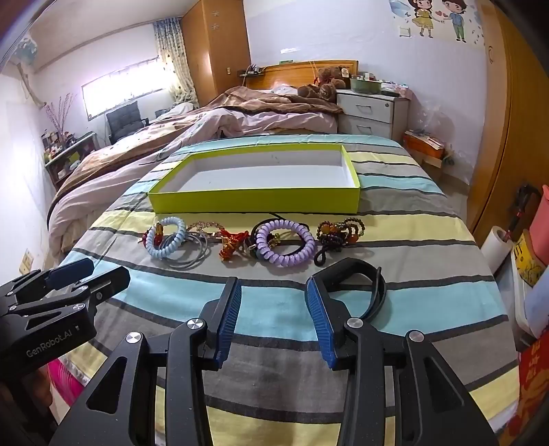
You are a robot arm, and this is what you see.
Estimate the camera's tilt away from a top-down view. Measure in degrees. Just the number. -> 51
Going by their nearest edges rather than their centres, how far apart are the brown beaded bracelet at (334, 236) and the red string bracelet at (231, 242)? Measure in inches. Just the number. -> 2.5
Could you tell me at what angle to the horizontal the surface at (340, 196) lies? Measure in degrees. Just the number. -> 88
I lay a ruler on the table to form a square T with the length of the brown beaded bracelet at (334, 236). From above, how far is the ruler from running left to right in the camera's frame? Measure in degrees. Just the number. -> 71
